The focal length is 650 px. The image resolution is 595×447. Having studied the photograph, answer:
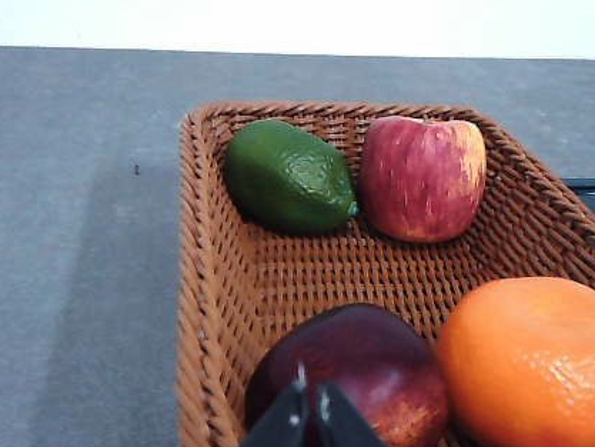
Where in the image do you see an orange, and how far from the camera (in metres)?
(545, 364), 0.213 metres

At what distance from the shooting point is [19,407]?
0.890ft

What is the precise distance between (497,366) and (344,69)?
1.720 feet

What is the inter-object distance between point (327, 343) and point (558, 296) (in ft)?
0.30

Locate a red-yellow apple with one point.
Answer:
[424, 177]

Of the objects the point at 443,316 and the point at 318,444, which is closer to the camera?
the point at 318,444

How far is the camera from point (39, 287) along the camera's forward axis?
1.120 ft

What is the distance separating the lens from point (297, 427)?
0.10 metres

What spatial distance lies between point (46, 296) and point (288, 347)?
0.17 metres

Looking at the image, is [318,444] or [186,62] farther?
[186,62]

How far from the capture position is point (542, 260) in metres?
0.32

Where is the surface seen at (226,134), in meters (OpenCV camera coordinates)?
(-0.043, -0.054, 0.399)

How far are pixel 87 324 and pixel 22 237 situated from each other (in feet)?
0.30

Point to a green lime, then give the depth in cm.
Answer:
(288, 177), 35.0 cm

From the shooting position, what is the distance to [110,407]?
0.27 meters

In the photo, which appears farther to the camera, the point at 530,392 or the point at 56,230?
the point at 56,230

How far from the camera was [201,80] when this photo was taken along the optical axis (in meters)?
0.63

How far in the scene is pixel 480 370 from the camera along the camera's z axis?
0.22 meters

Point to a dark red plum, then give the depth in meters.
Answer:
(350, 377), 0.201 meters

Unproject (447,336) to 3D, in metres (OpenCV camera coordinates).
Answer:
(0.057, 0.043, 0.242)

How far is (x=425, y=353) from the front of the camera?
8.54 inches
